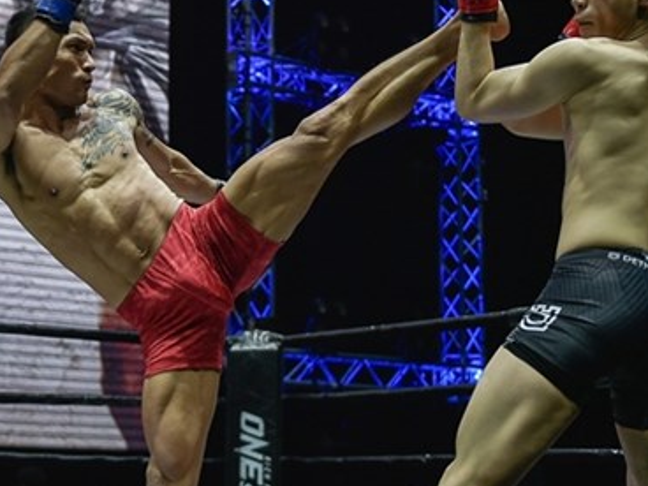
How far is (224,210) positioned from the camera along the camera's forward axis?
3.41 meters

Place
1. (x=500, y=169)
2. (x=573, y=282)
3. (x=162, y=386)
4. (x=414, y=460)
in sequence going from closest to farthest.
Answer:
1. (x=573, y=282)
2. (x=162, y=386)
3. (x=414, y=460)
4. (x=500, y=169)

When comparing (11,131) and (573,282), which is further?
(11,131)

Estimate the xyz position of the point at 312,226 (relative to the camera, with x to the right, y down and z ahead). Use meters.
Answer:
(-0.07, -0.10, 8.74)

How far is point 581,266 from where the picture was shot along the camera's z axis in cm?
254

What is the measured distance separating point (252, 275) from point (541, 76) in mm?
1110

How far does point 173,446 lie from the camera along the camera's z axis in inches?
130

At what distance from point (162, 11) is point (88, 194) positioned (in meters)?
3.50

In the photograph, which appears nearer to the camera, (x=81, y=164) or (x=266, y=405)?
(x=81, y=164)

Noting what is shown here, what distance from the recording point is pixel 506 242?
9.34 metres

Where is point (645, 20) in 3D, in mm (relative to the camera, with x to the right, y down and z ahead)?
(574, -398, 2693)

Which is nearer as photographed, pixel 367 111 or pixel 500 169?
pixel 367 111

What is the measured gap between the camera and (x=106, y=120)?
144 inches

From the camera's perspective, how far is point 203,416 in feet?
11.0

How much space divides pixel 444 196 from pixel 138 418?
8.53 ft

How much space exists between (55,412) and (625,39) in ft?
13.9

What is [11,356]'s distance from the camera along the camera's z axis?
632 centimetres

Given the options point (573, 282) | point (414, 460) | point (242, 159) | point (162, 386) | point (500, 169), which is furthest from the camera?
point (500, 169)

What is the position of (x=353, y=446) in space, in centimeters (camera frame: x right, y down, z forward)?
(17, 119, 878)

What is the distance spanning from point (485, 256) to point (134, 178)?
5907 mm

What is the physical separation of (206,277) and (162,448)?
1.32 ft

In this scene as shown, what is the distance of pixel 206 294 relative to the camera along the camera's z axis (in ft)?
11.1

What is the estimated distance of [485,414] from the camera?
2.47 meters
